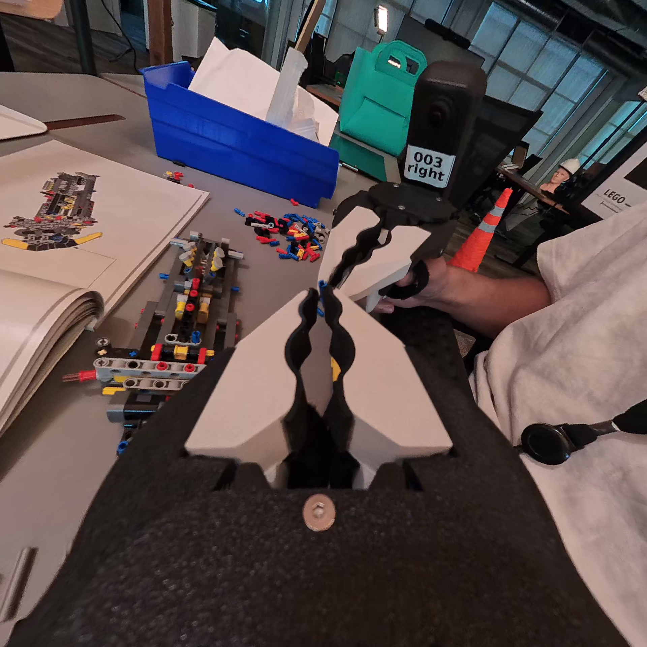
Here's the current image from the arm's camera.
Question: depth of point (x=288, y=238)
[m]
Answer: 0.386 meters.

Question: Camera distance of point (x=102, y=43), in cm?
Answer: 339.3 centimeters.

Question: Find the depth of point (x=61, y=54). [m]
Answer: 2.578 meters.

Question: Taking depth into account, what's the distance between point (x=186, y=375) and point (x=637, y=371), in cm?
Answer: 34.1 centimeters.

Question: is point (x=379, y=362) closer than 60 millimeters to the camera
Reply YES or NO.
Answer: NO.

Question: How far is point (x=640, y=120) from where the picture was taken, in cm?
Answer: 418.4 centimeters.

